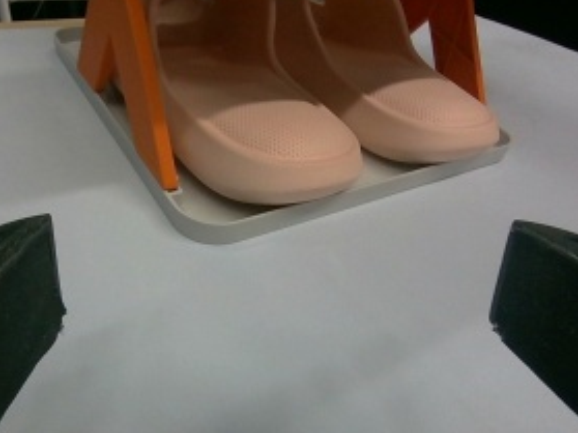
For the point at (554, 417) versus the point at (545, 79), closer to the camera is the point at (554, 417).
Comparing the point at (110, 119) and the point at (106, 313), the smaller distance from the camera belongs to the point at (106, 313).
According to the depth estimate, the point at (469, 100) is 283mm from the camera.
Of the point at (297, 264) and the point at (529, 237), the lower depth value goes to the point at (529, 237).
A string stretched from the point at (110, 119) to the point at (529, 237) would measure 220mm.
